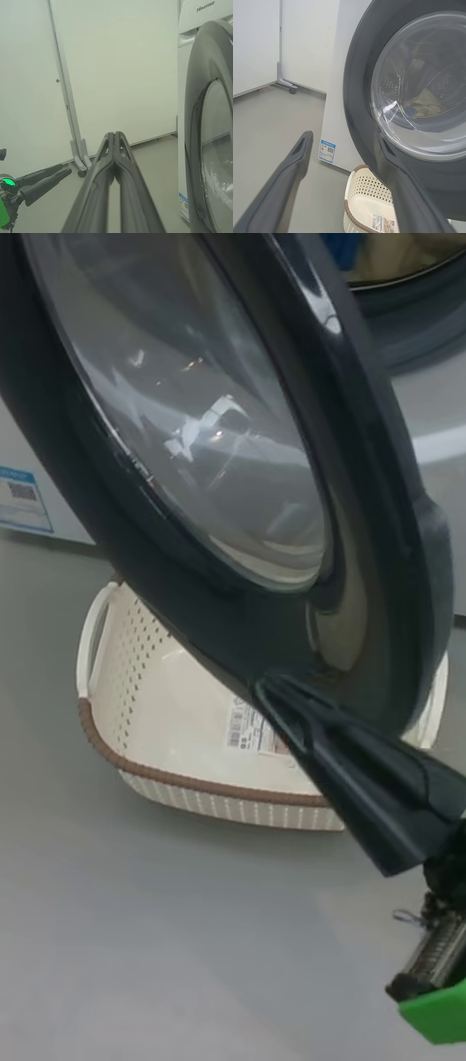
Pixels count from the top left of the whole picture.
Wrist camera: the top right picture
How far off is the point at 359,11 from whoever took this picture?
Approx. 39.4 cm
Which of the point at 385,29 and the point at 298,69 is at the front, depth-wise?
The point at 385,29
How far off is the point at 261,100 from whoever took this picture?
Approx. 110.8 cm
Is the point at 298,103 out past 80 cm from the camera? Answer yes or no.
Yes
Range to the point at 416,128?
Approx. 53.3 cm
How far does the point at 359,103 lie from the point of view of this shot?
Approx. 48.5 cm
